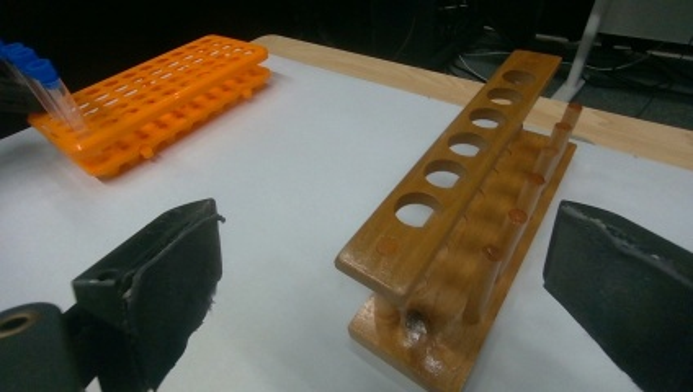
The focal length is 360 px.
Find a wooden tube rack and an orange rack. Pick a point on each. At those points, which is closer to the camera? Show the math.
Wooden tube rack: at (433, 252), depth ~ 15.4 cm
Orange rack: at (146, 106), depth ~ 35.8 cm
Compare the depths: 15.4 < 35.8
Closer: wooden tube rack
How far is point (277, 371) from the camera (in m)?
0.20
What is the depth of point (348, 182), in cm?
31.6
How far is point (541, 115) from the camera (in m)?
0.39
